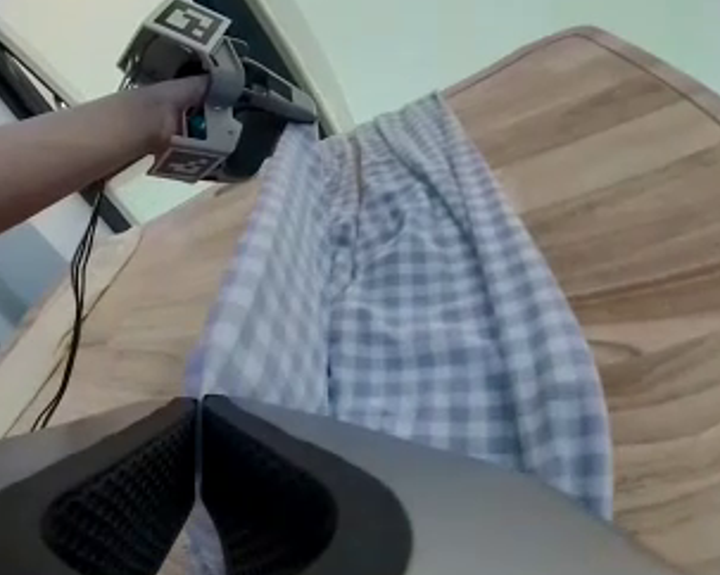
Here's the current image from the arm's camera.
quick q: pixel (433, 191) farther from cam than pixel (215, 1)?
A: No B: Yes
A
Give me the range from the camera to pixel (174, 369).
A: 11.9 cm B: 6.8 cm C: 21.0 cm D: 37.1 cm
D
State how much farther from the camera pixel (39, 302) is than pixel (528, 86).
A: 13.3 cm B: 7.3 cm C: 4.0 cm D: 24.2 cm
D
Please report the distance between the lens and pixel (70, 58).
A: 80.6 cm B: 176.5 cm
A
